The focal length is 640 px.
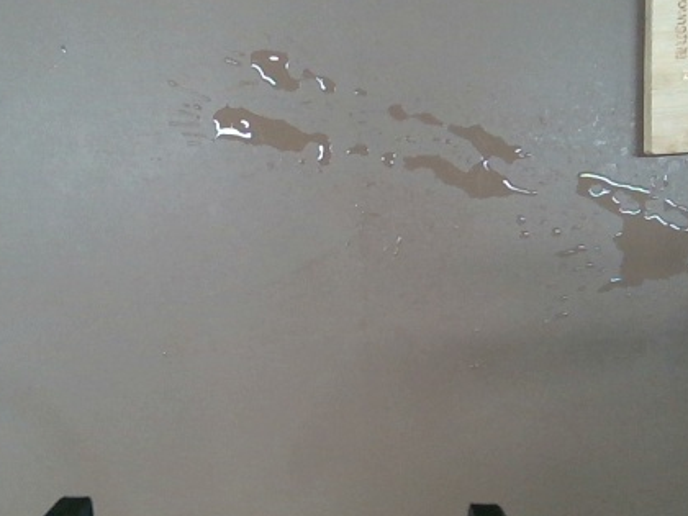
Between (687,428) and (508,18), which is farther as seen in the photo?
(687,428)

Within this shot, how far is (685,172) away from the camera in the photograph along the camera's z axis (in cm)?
62.6

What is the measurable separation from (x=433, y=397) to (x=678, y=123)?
1.145 ft

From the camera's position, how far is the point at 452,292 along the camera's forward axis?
0.633m

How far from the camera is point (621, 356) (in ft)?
2.116

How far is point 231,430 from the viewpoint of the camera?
2.110ft

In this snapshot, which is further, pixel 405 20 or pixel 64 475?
pixel 64 475

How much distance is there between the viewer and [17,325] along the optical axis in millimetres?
625

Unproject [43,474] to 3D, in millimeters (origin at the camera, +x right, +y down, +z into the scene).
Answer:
(-317, 228, 642)

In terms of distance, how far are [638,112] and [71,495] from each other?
688 millimetres

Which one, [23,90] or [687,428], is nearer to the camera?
[23,90]

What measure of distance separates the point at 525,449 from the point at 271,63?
0.462 m

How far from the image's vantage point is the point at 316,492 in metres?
0.652

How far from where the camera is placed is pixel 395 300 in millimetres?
633

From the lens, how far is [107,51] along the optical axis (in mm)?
599

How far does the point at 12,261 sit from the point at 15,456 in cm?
20.7

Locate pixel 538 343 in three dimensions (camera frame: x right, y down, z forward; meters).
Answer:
(0.195, 0.087, 0.641)

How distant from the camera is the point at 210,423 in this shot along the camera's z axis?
2.105 feet

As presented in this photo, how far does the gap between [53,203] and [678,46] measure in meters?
0.608

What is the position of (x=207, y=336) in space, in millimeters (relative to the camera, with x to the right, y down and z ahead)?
(-138, 80, 632)

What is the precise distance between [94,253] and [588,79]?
1.652ft
